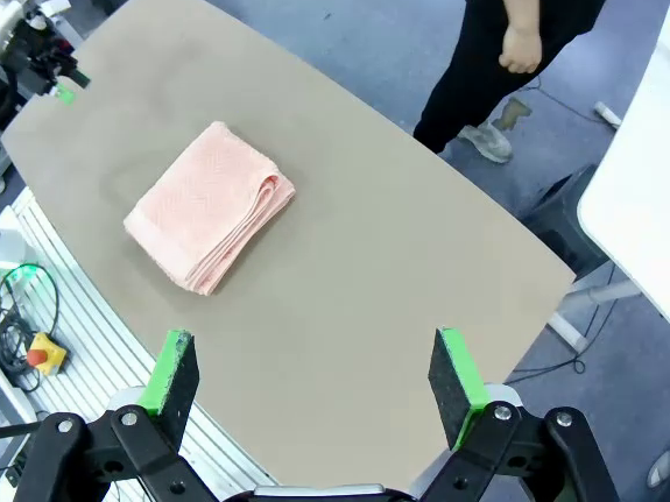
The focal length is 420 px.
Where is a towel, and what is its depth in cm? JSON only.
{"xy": [211, 205], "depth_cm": 68.9}
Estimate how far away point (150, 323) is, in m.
0.714
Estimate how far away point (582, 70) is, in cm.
166.7
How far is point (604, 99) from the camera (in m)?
1.618
